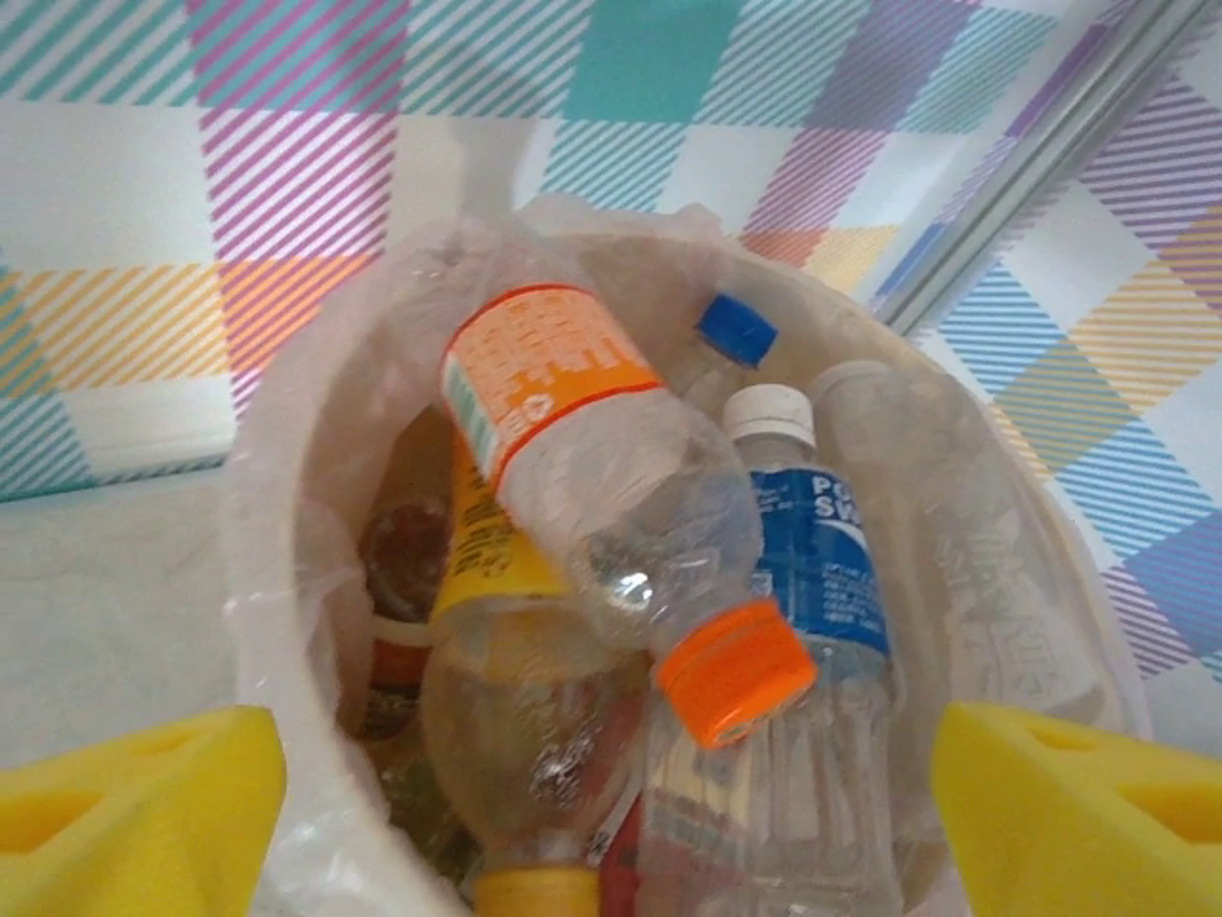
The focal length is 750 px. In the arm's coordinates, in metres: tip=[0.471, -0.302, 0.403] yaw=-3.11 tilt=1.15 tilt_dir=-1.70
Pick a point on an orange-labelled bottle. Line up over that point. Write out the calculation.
Orange-labelled bottle: at (571, 449)
Where the gripper would land: (470, 872)
Gap right in the picture ≈ 0.006 m
Gap up in the picture ≈ 0.079 m
Picture right, in the arm's axes = (cos(yaw), sin(yaw)) = (cos(-3.11), sin(-3.11)) = (-1.000, -0.032)
Picture up, in the arm's axes = (-sin(yaw), cos(yaw)) = (0.032, -1.000)
Move = gap right · picture right + gap up · picture up = 0.006 · (-1.000, -0.032) + 0.079 · (0.032, -1.000) = (-0.003, -0.079) m
Target = tip + move = (0.471, -0.302) + (-0.003, -0.079) = (0.468, -0.381) m
Distance to move = √((-0.003)² + (-0.079)²) = 0.079 m
Lined up before moving (within 0.02 m)? 0.079 ≥ 0.02, so no
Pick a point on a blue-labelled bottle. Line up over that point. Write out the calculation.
Blue-labelled bottle: at (818, 566)
Where the gripper would land: (470, 872)
Gap right in the picture ≈ 0.080 m
Gap up in the picture ≈ 0.071 m
Picture right, in the arm's axes = (cos(yaw), sin(yaw)) = (cos(-3.11), sin(-3.11)) = (-1.000, -0.032)
Picture up, in the arm's axes = (-sin(yaw), cos(yaw)) = (0.032, -1.000)
Move = gap right · picture right + gap up · picture up = 0.080 · (-1.000, -0.032) + 0.071 · (0.032, -1.000) = (-0.078, -0.074) m
Target = tip + move = (0.471, -0.302) + (-0.078, -0.074) = (0.393, -0.376) m
Distance to move = √((-0.078)² + (-0.074)²) = 0.108 m
Lined up before moving (within 0.02 m)? 0.108 ≥ 0.02, so no
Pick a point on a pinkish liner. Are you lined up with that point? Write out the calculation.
Pinkish liner: at (287, 574)
Where the gripper would land: (470, 872)
Gap right in the picture ≈ -0.050 m
Gap up in the picture ≈ 0.057 m
Picture right, in the arm's axes = (cos(yaw), sin(yaw)) = (cos(-3.11), sin(-3.11)) = (-1.000, -0.032)
Picture up, in the arm's axes = (-sin(yaw), cos(yaw)) = (0.032, -1.000)
Move = gap right · picture right + gap up · picture up = -0.050 · (-1.000, -0.032) + 0.057 · (0.032, -1.000) = (0.052, -0.055) m
Target = tip + move = (0.471, -0.302) + (0.052, -0.055) = (0.523, -0.357) m
Distance to move = √(0.052² + (-0.055)²) = 0.076 m
Lined up (within 0.02 m)? 0.076 ≥ 0.02, so no
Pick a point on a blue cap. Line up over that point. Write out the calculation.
Blue cap: at (737, 329)
Where the gripper would land: (470, 872)
Gap right in the picture ≈ 0.087 m
Gap up in the picture ≈ 0.195 m
Picture right, in the arm's axes = (cos(yaw), sin(yaw)) = (cos(-3.11), sin(-3.11)) = (-1.000, -0.032)
Picture up, in the arm's axes = (-sin(yaw), cos(yaw)) = (0.032, -1.000)
Move = gap right · picture right + gap up · picture up = 0.087 · (-1.000, -0.032) + 0.195 · (0.032, -1.000) = (-0.081, -0.198) m
Target = tip + move = (0.471, -0.302) + (-0.081, -0.198) = (0.390, -0.500) m
Distance to move = √((-0.081)² + (-0.198)²) = 0.214 m
Lined up before moving (within 0.02 m)? 0.214 ≥ 0.02, so no
